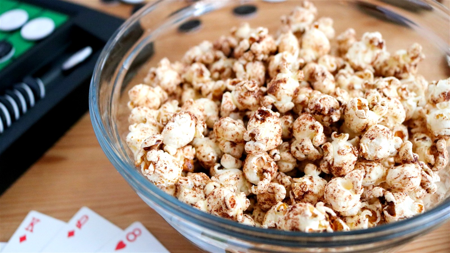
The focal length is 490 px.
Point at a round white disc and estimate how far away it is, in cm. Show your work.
Pixel: (38, 29)
Endpoints: (20, 34), (54, 23)
Size in pixels = √((54 - 20)² + (34 - 23)²) = 36 px
Real size ≈ 3.0 cm
Distance = focal length × real size / size in pixels = 490 × 3.0 / 36 = 40.8 cm
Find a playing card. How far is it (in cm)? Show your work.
Pixel: (83, 233)
Endpoints: (42, 250), (112, 223)
Size in pixels = √((112 - 42)² + (250 - 223)²) = 75 px
Real size ≈ 4.9 cm
Distance = focal length × real size / size in pixels = 490 × 4.9 / 75 = 32.0 cm
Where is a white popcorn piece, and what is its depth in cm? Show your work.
Pixel: (311, 219)
Endpoints: (282, 216), (347, 226)
Size in pixels = √((347 - 282)² + (226 - 216)²) = 66 px
Real size ≈ 3.0 cm
Distance = focal length × real size / size in pixels = 490 × 3.0 / 66 = 22.3 cm
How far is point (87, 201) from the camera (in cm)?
33.8
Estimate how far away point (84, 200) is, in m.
0.339
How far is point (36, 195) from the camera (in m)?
0.346
